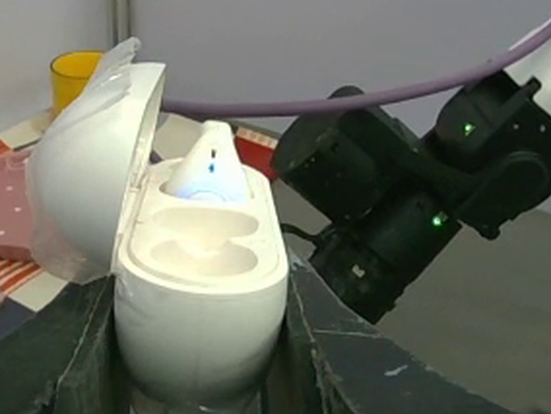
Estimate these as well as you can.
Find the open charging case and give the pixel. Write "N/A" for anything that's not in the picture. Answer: <187, 249>
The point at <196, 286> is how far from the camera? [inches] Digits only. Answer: 3.9
